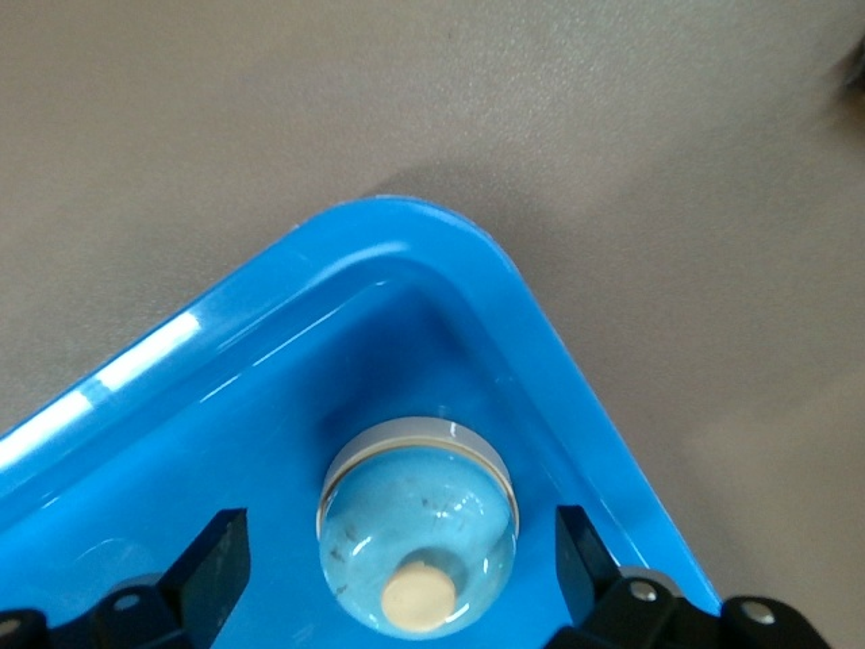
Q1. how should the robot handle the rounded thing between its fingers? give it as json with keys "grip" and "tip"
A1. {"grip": "gentle, from both sides", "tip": "close the fingers slowly so the smooth curved surface doesn't slip, then lift straight up"}

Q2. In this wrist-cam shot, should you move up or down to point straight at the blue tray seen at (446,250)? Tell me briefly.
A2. Looks like up.

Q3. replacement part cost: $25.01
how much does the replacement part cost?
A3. $25.01

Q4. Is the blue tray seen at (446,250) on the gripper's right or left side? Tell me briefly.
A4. I'd say right.

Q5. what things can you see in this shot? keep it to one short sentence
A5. a blue tray on a greyish-brown surface, a rounded see-through object with a pale knob, and two black gripper fingers.

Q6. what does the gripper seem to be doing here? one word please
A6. grasping

